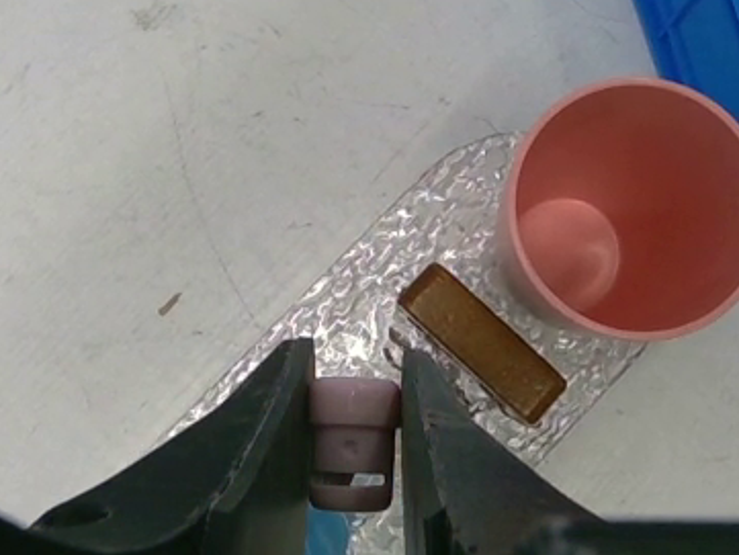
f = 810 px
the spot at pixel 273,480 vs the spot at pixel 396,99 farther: The spot at pixel 396,99
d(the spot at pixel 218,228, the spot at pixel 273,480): 27.0 cm
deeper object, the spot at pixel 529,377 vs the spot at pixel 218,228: The spot at pixel 218,228
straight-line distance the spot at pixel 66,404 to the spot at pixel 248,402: 25.5 cm
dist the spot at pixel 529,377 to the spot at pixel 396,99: 15.2 cm
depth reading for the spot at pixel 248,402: 11.1 cm
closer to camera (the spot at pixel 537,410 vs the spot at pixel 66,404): The spot at pixel 537,410
